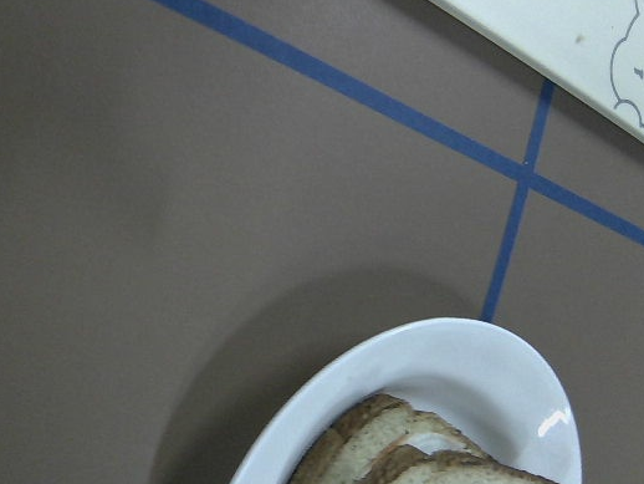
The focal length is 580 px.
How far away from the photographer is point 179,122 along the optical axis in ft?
0.786

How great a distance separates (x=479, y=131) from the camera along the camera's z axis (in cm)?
32.6

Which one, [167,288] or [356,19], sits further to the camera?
[356,19]

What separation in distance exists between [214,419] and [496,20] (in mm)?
251

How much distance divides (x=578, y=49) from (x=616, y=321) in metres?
0.183

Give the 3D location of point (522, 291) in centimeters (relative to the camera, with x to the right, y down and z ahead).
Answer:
(12.1, 3.0, 35.5)

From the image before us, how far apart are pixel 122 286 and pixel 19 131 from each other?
0.233ft

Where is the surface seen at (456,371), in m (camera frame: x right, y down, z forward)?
(0.069, 0.066, 0.301)

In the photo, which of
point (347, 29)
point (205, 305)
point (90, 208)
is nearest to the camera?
point (90, 208)

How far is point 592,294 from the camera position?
0.390 m

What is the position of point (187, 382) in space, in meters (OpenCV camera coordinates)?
(-0.059, 0.061, 0.249)

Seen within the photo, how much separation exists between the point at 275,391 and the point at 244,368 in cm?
2.0

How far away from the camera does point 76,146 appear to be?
22.0 cm

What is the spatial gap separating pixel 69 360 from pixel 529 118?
279 millimetres

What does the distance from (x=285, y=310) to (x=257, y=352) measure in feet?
0.076

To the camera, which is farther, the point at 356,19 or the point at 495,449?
the point at 495,449

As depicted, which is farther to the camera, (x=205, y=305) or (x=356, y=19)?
(x=356, y=19)

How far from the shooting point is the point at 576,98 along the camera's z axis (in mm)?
366

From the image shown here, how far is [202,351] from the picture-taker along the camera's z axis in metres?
0.252

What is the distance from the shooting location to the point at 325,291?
0.282 metres

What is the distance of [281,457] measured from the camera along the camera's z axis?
0.243 metres

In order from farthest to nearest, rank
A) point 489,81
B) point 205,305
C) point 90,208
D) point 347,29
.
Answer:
point 489,81 → point 347,29 → point 205,305 → point 90,208

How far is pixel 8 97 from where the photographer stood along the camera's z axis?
0.206 m
